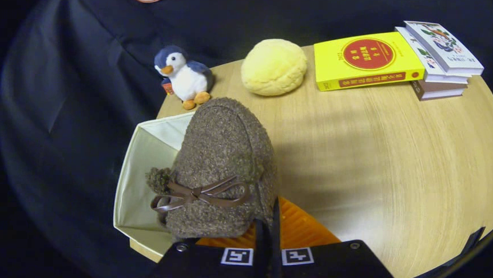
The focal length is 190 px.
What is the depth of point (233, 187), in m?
0.113
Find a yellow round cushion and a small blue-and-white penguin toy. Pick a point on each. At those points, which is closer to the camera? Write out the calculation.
Yellow round cushion: pixel (275, 62), depth ≈ 40.5 cm
Small blue-and-white penguin toy: pixel (186, 74), depth ≈ 51.4 cm
Comparison: 40.5 < 51.4
Closer to the camera: yellow round cushion
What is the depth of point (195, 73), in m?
0.527
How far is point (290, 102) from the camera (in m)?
0.469
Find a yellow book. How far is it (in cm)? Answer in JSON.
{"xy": [369, 59], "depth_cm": 38.9}
